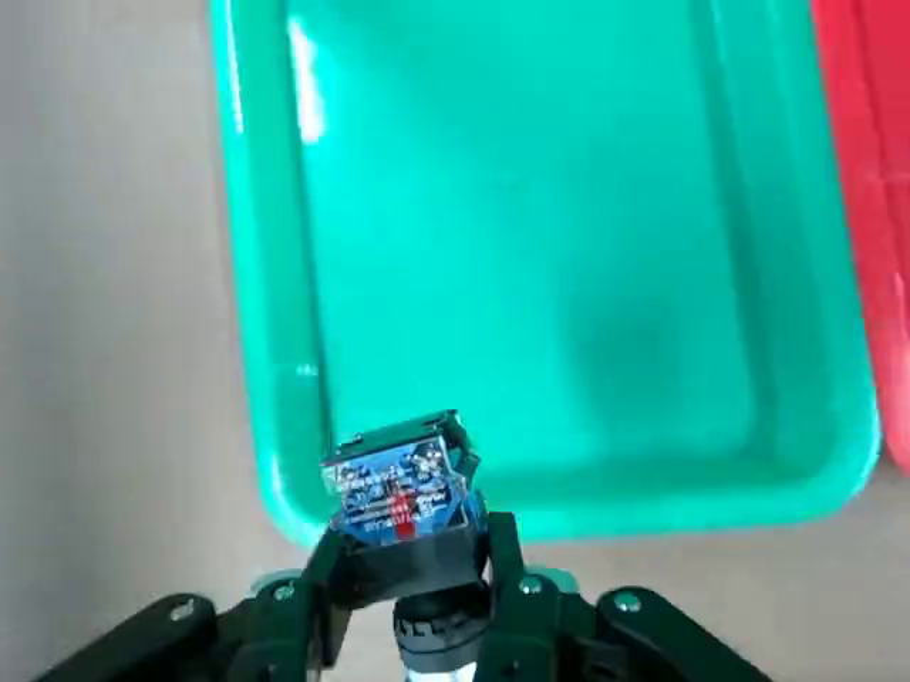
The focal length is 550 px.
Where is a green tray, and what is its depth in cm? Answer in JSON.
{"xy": [555, 272], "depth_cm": 26.3}
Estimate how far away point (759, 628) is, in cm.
24.0
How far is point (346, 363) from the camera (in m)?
0.28
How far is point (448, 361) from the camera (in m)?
0.27
